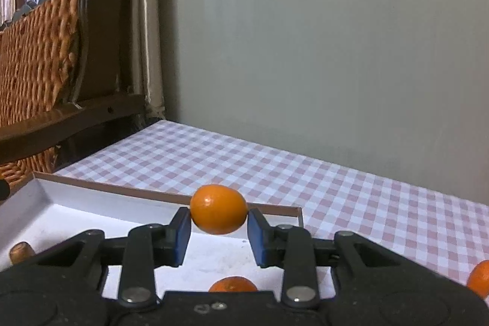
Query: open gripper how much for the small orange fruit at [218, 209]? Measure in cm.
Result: 2.8 centimetres
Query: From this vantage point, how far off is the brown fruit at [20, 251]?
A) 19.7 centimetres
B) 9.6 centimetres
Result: A
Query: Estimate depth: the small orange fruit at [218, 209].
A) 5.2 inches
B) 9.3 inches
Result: A
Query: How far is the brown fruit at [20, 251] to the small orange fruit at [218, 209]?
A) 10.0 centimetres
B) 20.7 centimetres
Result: B
